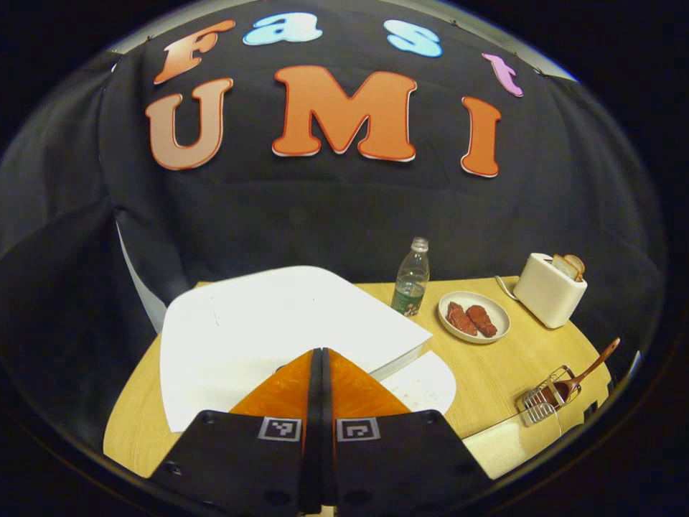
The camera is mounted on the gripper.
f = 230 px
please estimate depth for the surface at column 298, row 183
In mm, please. 547 millimetres
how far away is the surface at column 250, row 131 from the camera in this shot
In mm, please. 460 millimetres
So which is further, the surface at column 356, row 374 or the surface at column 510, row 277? the surface at column 510, row 277
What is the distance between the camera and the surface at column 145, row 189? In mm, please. 536 millimetres
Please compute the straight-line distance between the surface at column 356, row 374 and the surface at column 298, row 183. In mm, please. 536 millimetres
